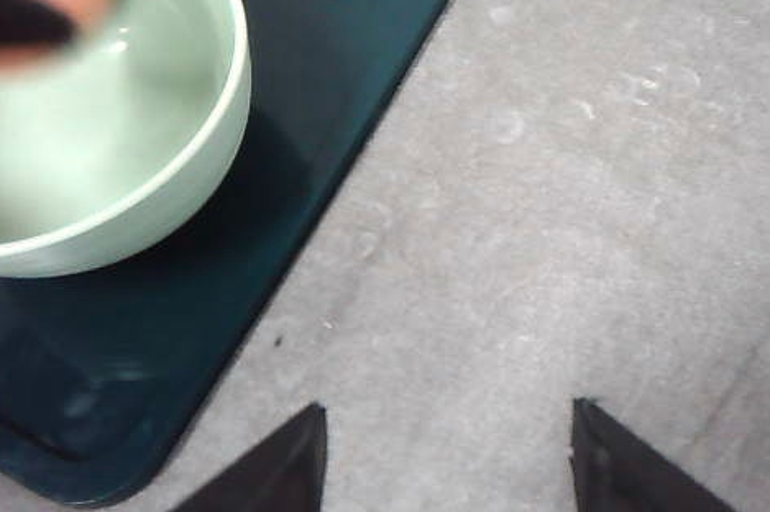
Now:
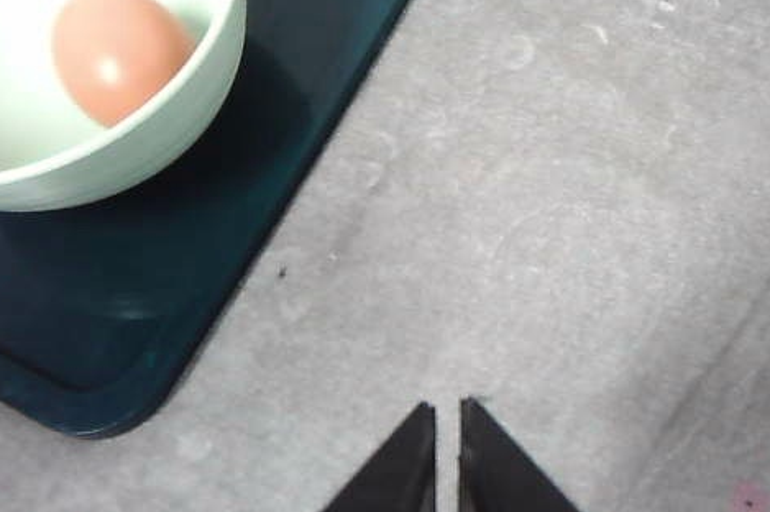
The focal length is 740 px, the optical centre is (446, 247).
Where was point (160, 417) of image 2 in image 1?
[155, 486]
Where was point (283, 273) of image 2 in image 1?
[279, 341]
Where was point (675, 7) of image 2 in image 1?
[658, 85]
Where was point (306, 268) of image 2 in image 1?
[302, 336]
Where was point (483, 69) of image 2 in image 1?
[475, 143]
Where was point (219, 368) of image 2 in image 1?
[214, 437]
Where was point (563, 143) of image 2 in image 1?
[552, 214]
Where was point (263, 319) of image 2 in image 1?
[259, 387]
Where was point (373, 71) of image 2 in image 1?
[369, 144]
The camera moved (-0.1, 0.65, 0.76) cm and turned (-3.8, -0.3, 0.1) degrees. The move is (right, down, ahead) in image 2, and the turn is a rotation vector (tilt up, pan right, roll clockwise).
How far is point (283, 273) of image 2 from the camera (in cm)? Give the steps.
Same point in image 1: (279, 341)
Lens distortion: small
Without the rotation = (279, 341) rotated by (3.8, 0.3, -0.1) degrees = (284, 292)
Shift in y = 292 − 273 = 19 px
Pixels from centre = 292 − 247 = 45 px
Depth = (focal length × move down − pixels from centre × move ahead) ÷ shift = (740 × 0.65 − 45 × 0.76) ÷ 19 = (481 − 34.2) ÷ 19 = 446.8 ÷ 19 = 23.5 cm
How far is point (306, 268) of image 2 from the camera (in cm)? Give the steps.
Same point in image 1: (302, 336)
Lens distortion: small
Without the rotation = (302, 336) rotated by (3.8, 0.3, -0.1) degrees = (307, 287)
Shift in y = 287 − 268 = 19 px
Pixels from centre = 287 − 247 = 40 px
Depth = (focal length × move down − pixels from centre × move ahead) ÷ shift = (740 × 0.65 − 40 × 0.76) ÷ 19 = (481 − 30.4) ÷ 19 = 450.6 ÷ 19 = 23.7 cm
